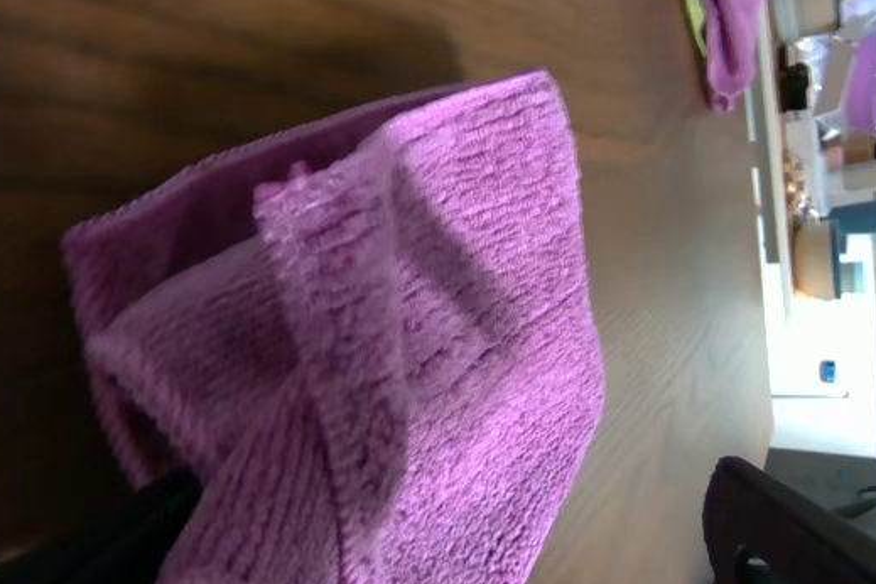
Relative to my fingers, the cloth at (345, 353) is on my left.
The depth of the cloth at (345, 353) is 8.5 centimetres.
